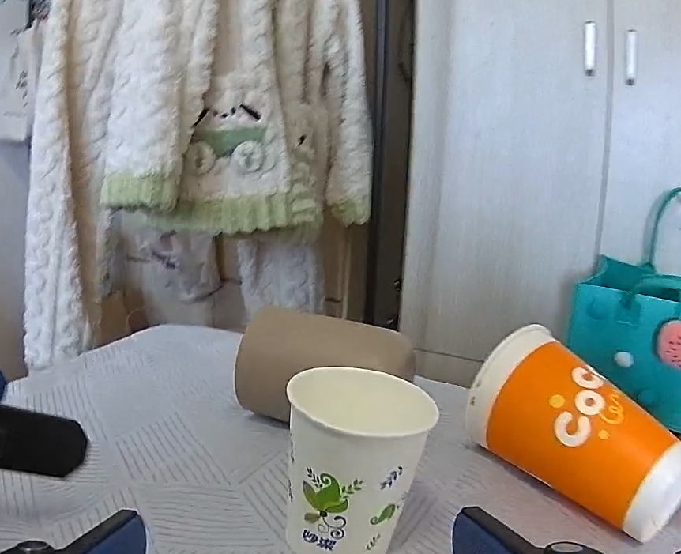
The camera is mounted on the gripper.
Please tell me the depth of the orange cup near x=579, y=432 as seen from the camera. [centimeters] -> 30.1 cm
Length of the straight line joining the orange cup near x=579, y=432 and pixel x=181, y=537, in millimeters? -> 223 mm
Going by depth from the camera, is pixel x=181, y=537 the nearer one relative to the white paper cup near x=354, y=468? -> No
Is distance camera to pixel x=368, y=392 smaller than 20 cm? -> No
